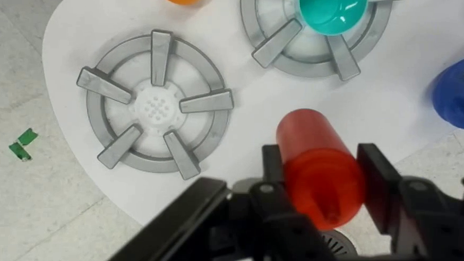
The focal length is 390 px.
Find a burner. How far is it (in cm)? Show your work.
Pixel: (159, 105)
Edge pixels: (139, 36), (177, 170)
Size in the image = √((177 − 139)² + (170 − 36)²) = 139 px
True size ≈ 12.6 cm
Distance = focal length × true size ÷ size in the image = 390 × 12.6 ÷ 139 = 35.4 cm
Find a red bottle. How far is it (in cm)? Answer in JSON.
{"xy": [324, 174], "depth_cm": 15.3}
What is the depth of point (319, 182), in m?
0.152
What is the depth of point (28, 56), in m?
0.806
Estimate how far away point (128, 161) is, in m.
0.376
